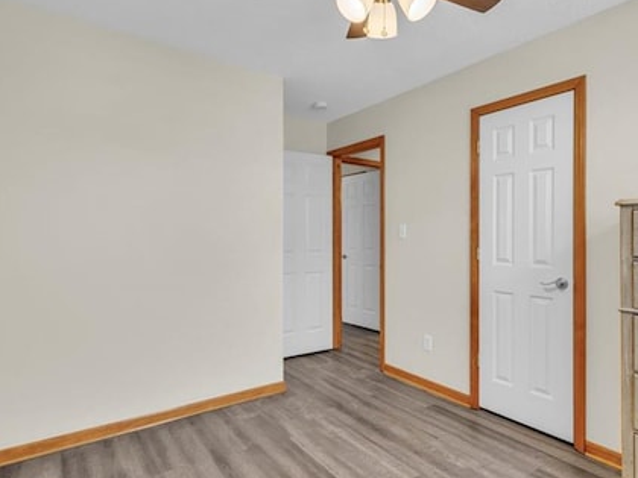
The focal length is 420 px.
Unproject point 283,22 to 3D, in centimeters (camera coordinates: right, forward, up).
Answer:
(-20, 241, 124)

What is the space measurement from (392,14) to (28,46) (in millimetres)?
2039

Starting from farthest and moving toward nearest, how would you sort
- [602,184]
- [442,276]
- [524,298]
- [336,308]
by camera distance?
1. [336,308]
2. [442,276]
3. [524,298]
4. [602,184]

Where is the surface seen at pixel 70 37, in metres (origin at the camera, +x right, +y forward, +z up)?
(-1.43, 2.50, 1.17)

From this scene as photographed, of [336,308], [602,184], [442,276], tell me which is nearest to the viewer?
[602,184]

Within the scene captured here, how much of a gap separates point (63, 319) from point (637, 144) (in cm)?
325

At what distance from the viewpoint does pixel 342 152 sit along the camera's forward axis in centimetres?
428

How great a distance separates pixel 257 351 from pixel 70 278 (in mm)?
1333

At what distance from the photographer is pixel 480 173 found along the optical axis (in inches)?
112

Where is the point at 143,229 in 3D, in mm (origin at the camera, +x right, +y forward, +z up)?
(-1106, 2709, 58)

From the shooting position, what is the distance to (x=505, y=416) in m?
2.70

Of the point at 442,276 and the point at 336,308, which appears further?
the point at 336,308

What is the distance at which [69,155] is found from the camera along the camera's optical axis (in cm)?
249

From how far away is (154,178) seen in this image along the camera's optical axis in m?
2.75

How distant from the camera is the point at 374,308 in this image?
5.24 meters

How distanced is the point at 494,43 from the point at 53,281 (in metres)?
2.99

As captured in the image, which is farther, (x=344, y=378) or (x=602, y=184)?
(x=344, y=378)

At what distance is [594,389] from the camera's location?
2.23m

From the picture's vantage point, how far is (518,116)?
2.62 meters

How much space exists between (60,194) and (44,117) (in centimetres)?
43

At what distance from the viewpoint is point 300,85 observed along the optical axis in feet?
11.3

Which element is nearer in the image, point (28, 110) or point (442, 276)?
point (28, 110)

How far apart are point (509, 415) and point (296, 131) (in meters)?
3.20
